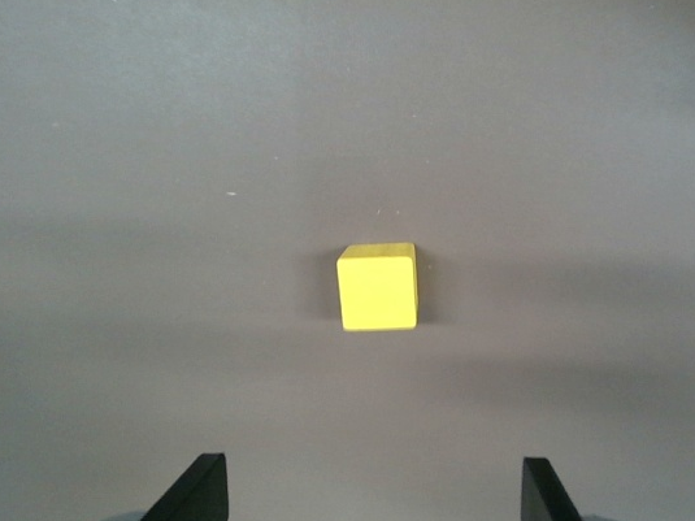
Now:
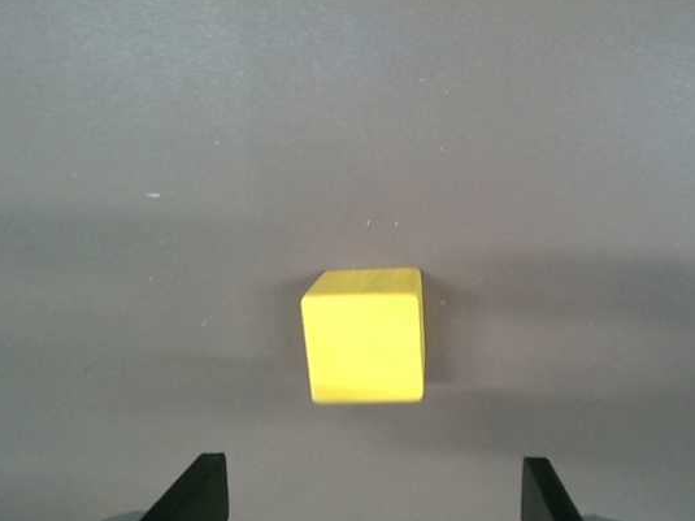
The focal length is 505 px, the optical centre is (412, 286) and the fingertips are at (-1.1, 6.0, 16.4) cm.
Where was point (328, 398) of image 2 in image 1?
[354, 327]
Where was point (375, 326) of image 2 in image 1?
[385, 278]
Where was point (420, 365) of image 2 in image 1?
[414, 304]
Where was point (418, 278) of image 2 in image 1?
[413, 249]
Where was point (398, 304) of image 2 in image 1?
[400, 263]
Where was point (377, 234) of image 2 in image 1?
[384, 220]
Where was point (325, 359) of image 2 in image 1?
[352, 300]
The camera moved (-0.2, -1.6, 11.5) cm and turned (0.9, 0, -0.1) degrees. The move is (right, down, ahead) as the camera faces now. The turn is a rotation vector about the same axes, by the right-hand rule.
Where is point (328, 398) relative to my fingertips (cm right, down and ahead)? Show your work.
Match in image 1: (354, 327)
Lens distortion: small
Corrected for the turn = (354, 327) rotated by (-0.9, 0, 0.1) degrees = (354, 335)
Parallax in y = 335 - 398 = -63 px
Pixels from centre = 335 - 286 = 49 px
Depth = (focal length * move down - pixels from centre * move ahead) / parallax = (505 * (-1.6) - 49 * 11.5) / (-63) = (-808 - 563.5) / (-63) = -1371.5 / (-63) = 21.8 cm
Right of the camera = (x - centre x) * depth / focal length = (328 - 412) * 21.8 / 505 = -3.6 cm
Down from the camera = (y - centre y) * depth / focal length = (398 - 286) * 21.8 / 505 = 4.8 cm
Offset = (right, down, depth) - fingertips = (-3.6, 4.8, 21.8) - (-1.1, 6.0, 16.4) = (-2.5, -1.2, 5.4) cm
Is that point where the fingertips would close? no
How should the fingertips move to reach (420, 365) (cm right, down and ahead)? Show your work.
Match in image 1: (414, 304)
Lens distortion: small
Corrected for the turn = (414, 304) rotated by (-0.9, 0, 0.1) degrees = (414, 312)
Parallax in y = 312 - 365 = -53 px
Pixels from centre = 312 - 286 = 26 px
Depth = (focal length * move down - pixels from centre * move ahead) / parallax = (505 * (-1.6) - 26 * 11.5) / (-53) = (-808 - 299) / (-53) = -1107 / (-53) = 20.9 cm
Right of the camera = (x - centre x) * depth / focal length = (420 - 412) * 20.9 / 505 = 0.3 cm
Down from the camera = (y - centre y) * depth / focal length = (365 - 286) * 20.9 / 505 = 3.3 cm
Offset = (right, down, depth) - fingertips = (0.3, 3.3, 20.9) - (-1.1, 6.0, 16.4) = (1.4, -2.7, 4.5) cm
Is that point where the fingertips would close? no
